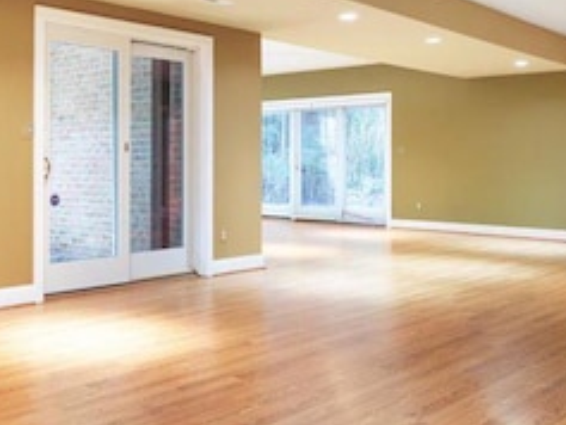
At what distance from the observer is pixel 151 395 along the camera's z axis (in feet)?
11.1

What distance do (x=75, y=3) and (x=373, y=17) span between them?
2.64 metres

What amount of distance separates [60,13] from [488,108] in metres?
7.62

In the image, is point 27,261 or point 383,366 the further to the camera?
point 27,261

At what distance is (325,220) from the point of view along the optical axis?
13230mm

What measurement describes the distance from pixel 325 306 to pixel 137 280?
5.97 feet

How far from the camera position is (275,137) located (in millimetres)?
13759

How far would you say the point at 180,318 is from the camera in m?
5.11

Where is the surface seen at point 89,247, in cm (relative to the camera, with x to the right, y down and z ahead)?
(-168, 30, 607)

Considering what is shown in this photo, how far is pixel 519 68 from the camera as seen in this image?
34.9 feet

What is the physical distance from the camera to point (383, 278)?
725 centimetres

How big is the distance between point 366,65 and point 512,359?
8.65 metres

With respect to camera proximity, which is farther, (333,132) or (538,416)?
(333,132)

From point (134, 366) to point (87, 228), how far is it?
2.44 m

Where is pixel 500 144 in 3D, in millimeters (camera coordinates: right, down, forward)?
(3003, -1015, 11372)

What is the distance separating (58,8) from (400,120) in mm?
7668

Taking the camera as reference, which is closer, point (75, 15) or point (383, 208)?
point (75, 15)

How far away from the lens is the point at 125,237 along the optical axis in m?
6.36

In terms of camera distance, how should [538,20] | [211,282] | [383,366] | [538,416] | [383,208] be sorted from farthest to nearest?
1. [383,208]
2. [538,20]
3. [211,282]
4. [383,366]
5. [538,416]

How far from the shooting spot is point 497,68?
10529 millimetres

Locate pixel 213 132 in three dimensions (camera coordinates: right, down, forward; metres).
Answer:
(-0.70, -0.78, 7.00)

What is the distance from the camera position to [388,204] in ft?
40.9

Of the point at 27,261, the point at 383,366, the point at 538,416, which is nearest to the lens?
the point at 538,416
